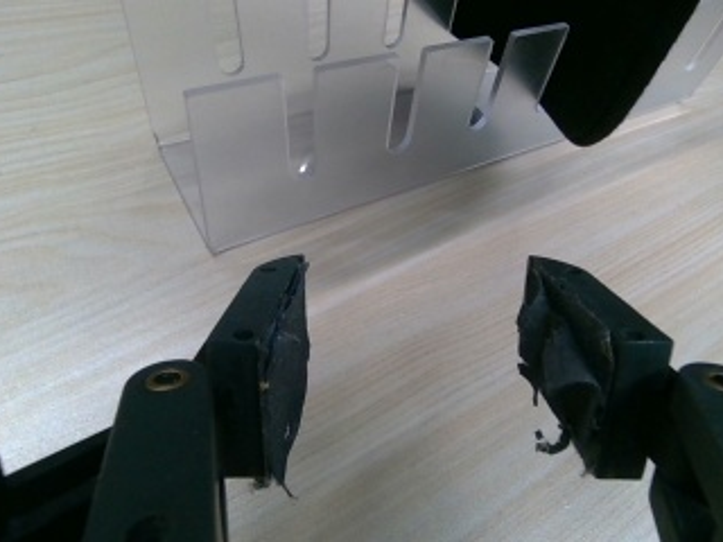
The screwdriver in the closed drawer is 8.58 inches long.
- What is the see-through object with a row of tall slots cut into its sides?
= It is a clear plastic rack.
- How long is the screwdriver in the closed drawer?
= The screwdriver in the closed drawer is 8.58 inches long.
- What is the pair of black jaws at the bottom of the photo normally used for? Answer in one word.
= Gripping
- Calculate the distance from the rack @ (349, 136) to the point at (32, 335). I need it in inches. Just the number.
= 4.7
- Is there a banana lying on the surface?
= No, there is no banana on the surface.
